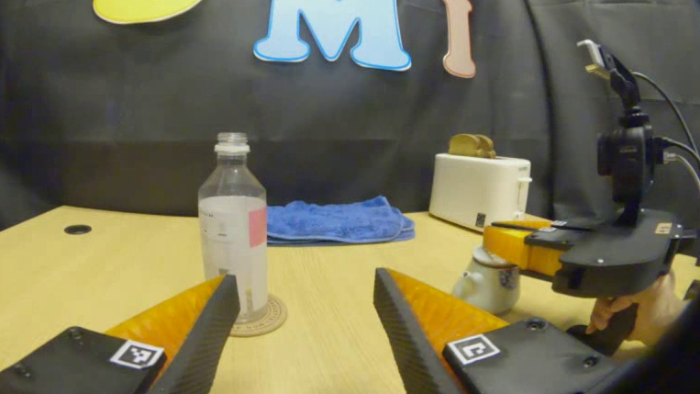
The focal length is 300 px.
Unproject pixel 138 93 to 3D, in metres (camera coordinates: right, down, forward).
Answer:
(-0.397, -0.212, 0.415)

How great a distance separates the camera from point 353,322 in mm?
269

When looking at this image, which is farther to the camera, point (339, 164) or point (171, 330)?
point (339, 164)

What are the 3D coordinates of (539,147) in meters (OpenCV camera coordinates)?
(0.658, -0.153, 0.840)

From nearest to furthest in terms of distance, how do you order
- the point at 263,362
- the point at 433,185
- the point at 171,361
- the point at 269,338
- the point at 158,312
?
the point at 171,361 < the point at 158,312 < the point at 263,362 < the point at 269,338 < the point at 433,185

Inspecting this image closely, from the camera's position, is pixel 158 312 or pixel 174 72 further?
pixel 174 72

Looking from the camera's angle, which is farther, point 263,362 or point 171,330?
point 263,362

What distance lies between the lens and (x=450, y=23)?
0.616 metres

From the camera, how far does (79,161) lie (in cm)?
40.9

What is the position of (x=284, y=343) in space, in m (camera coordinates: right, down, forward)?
(-0.049, 0.150, 0.226)

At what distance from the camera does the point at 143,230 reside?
42.6 cm

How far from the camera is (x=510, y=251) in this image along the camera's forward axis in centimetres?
22.8

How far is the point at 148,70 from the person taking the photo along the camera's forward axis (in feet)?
1.341

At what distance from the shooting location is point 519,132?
0.783 meters

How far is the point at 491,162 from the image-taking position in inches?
20.10

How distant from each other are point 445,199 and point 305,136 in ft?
1.106

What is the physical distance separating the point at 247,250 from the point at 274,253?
201 millimetres

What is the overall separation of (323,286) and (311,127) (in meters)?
0.354

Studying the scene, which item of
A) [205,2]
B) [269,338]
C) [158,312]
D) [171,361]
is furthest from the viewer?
[205,2]

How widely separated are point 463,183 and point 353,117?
276mm

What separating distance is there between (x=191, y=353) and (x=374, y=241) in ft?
1.428

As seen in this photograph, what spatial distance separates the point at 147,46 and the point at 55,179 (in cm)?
39.8

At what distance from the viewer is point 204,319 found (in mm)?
92
